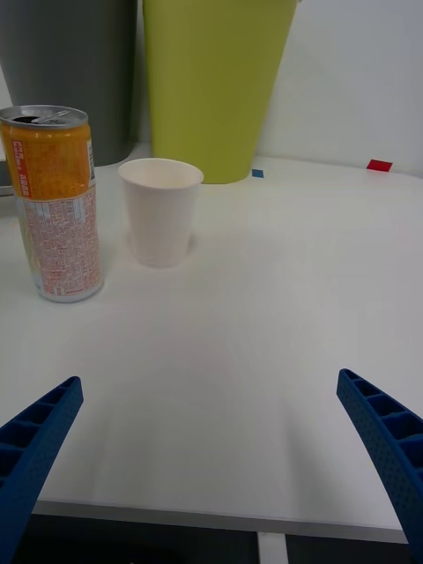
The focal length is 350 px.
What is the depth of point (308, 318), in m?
0.290
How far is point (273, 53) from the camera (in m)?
0.425
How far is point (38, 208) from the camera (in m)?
0.219
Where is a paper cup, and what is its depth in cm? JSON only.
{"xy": [161, 211], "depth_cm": 28.0}
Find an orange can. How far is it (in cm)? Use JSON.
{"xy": [54, 202], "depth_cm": 21.9}
